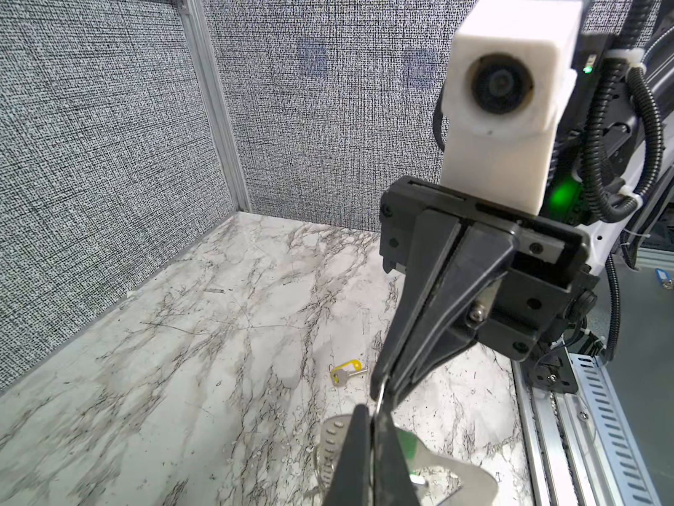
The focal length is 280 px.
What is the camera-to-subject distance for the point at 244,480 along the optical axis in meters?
0.332

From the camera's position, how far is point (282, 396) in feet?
1.331

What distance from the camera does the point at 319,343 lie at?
473 millimetres

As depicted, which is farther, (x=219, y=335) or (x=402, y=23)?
(x=402, y=23)

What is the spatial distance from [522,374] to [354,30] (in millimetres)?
669

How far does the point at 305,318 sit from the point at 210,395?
0.576 feet

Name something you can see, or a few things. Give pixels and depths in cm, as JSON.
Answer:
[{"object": "yellow-tagged key", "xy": [346, 371], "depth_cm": 42.2}]

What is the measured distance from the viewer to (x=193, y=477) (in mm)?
340

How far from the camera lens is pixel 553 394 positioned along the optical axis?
1.216 ft

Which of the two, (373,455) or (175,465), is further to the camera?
(175,465)

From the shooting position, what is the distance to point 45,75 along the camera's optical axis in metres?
0.490

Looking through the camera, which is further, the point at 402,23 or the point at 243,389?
the point at 402,23

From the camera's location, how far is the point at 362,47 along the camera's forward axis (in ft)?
1.947

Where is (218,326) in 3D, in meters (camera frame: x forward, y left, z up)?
(0.519, 0.203, -0.121)

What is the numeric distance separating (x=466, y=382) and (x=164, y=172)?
731 mm

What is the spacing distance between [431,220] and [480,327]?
0.057 metres

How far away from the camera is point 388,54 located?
582 millimetres

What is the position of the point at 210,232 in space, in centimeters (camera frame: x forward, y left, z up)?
(76.9, 31.8, 4.6)
